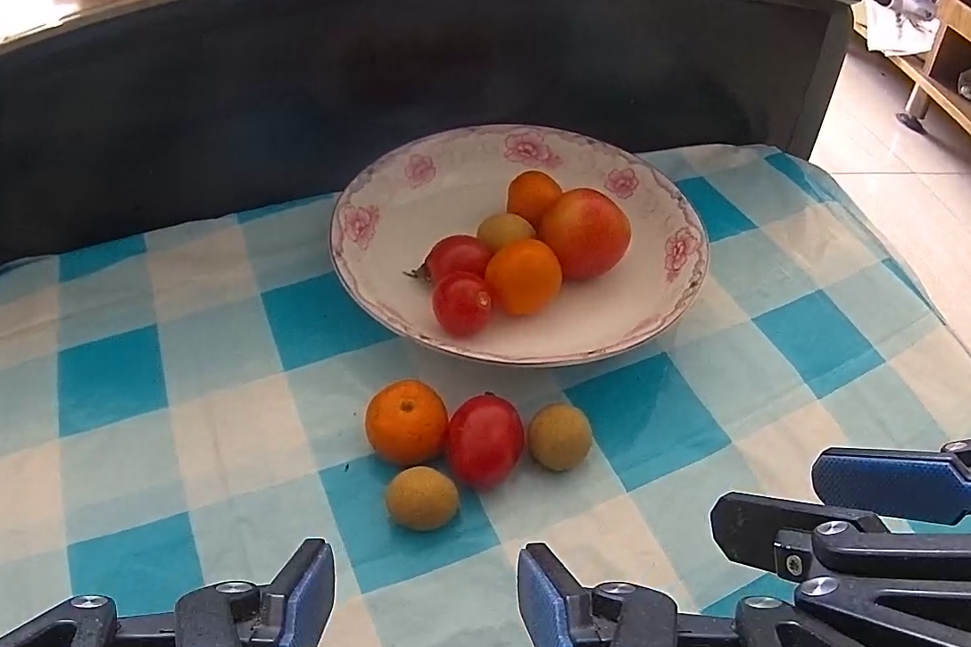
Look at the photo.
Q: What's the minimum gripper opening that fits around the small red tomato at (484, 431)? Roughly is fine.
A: 3 cm.
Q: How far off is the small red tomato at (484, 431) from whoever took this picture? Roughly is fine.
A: 25 cm.
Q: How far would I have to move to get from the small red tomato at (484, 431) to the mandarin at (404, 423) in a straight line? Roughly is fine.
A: 3 cm.
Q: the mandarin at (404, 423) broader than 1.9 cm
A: Yes.
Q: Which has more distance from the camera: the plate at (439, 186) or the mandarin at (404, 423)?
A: The plate.
